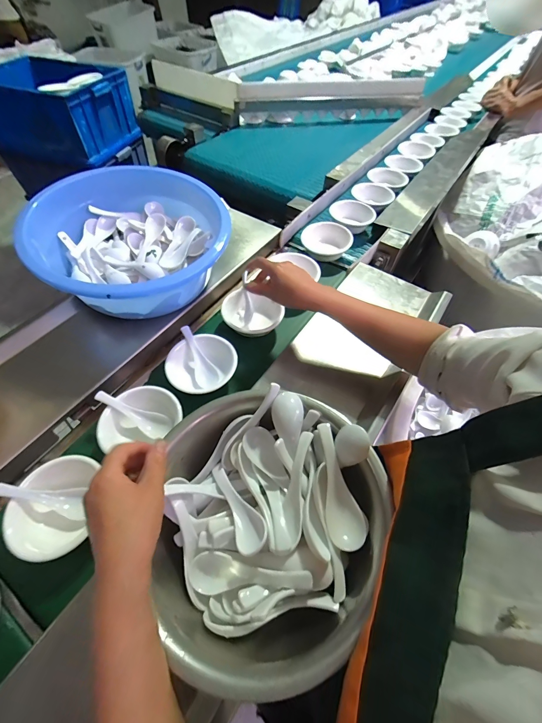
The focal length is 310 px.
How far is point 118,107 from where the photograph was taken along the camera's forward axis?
1.336 m

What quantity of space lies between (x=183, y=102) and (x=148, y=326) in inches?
46.76

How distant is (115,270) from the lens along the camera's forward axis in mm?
529

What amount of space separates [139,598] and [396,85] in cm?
157.9

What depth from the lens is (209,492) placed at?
0.341m

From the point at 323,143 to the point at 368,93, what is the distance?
208 millimetres

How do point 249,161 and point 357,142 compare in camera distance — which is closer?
point 249,161

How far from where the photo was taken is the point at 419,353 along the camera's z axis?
1.414 feet

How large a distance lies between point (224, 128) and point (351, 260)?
864 millimetres

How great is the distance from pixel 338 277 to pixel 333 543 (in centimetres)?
53.0

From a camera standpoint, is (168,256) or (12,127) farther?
(12,127)

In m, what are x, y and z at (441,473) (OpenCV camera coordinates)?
(0.124, 0.082, 0.225)

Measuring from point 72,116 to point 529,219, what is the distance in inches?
64.07

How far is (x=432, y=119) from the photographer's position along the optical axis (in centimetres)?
115.3

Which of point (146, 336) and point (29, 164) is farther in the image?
point (29, 164)

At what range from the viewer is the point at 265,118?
1.141 m

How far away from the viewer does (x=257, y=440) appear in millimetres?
365

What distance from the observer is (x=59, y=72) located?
1375 millimetres

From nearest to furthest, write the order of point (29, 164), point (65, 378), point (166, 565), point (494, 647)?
point (494, 647), point (166, 565), point (65, 378), point (29, 164)

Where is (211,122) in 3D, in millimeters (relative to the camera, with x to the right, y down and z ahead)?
(-234, -932, 1200)

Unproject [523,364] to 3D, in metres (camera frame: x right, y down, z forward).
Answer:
(0.220, 0.002, 0.268)

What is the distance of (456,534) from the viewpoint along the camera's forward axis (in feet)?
0.626

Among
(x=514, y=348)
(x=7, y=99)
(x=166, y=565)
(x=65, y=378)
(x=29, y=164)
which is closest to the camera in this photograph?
(x=514, y=348)
